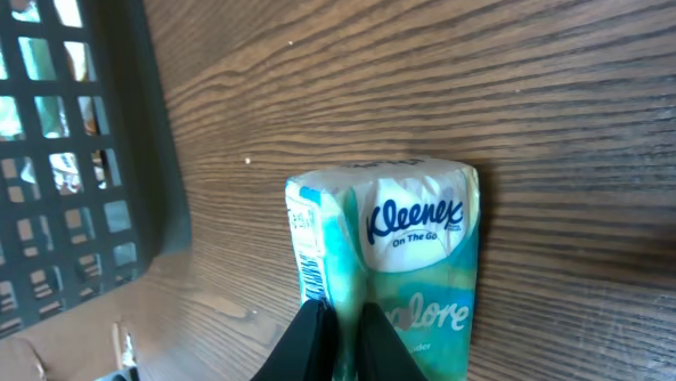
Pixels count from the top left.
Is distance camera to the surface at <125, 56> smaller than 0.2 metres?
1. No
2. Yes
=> 1
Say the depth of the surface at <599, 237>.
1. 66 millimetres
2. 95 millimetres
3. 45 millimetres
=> 2
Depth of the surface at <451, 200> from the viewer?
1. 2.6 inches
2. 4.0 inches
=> 2
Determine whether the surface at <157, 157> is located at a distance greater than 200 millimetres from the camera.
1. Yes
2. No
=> 1
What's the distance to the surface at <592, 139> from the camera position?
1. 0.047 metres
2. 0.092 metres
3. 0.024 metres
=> 2
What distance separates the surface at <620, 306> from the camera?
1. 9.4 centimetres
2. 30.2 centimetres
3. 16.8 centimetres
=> 1
